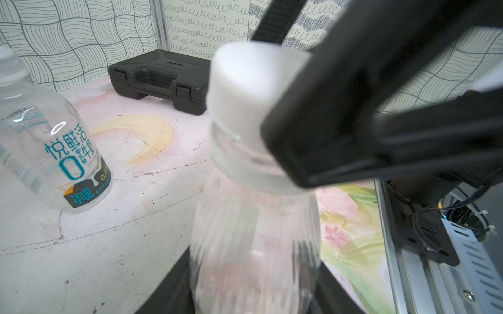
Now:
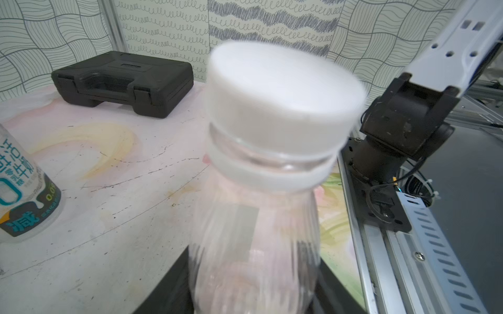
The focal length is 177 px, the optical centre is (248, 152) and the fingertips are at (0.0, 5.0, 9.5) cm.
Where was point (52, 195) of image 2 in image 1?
[105, 175]
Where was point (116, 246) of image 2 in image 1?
[154, 230]
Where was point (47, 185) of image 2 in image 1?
[102, 166]
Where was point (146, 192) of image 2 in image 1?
[181, 183]
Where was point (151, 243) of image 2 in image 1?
[184, 232]
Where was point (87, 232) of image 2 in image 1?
[129, 213]
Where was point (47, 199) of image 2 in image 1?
[101, 178]
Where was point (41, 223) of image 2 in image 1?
[94, 199]
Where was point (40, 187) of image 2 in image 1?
[98, 167]
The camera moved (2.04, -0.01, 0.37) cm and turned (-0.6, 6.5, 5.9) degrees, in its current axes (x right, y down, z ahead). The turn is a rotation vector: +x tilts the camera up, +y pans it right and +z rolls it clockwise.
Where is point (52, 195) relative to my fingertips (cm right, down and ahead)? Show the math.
Match in image 1: (105, 175)
Lens distortion: small
With the camera's turn undone = (105, 175) rotated by (0.6, -6.5, -5.9) degrees = (72, 193)
Shift in x = 72 - 52 = 20 px
Pixels from centre = 72 - 248 = -176 px
Depth = (focal length × move right - pixels from centre × move ahead) / shift = (177 × 2.04 - (-176) × 0.37) / 20 = (361.08 - (-65.12)) / 20 = 426.2 / 20 = 21.3 cm
Right of the camera ≈ -23.7 cm
Down from the camera ≈ 4.9 cm
Offset = (right, down, depth) - fingertips = (-23.7, 4.9, 21.3) - (0.0, 5.0, 9.5) = (-23.7, -0.1, 11.8) cm
Would the fingertips close on that exact spot? no
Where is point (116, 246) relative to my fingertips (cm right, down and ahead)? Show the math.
Match in image 1: (154, 230)
Lens distortion: small
With the camera's turn undone = (154, 230) rotated by (0.6, -6.5, -5.9) degrees = (136, 244)
Shift in x = 136 - 116 = 20 px
Pixels from centre = 136 - 248 = -112 px
Depth = (focal length × move right - pixels from centre × move ahead) / shift = (177 × 2.04 - (-112) × 0.37) / 20 = (361.08 - (-41.44)) / 20 = 402.52 / 20 = 20.1 cm
Right of the camera ≈ -15.0 cm
Down from the camera ≈ 10.0 cm
Offset = (right, down, depth) - fingertips = (-15.0, 10.0, 20.1) - (0.0, 5.0, 9.5) = (-15.0, 5.0, 10.6) cm
Would the fingertips close on that exact spot? no
